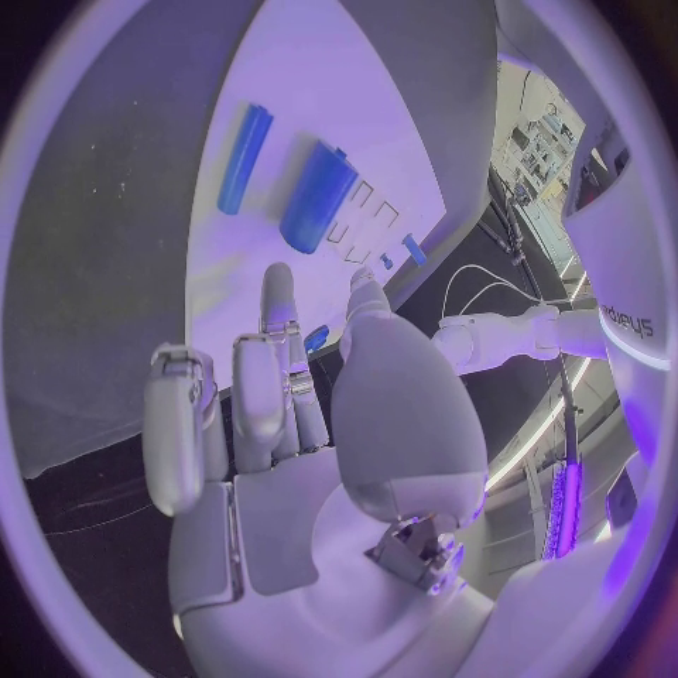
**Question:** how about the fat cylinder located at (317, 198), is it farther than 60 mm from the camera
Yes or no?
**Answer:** Yes.

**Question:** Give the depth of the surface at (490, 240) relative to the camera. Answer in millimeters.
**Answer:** 554

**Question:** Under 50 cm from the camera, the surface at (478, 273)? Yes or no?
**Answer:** No.

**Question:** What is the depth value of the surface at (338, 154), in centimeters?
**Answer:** 10.0

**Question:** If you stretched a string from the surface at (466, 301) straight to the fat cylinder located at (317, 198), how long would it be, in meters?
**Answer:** 0.734

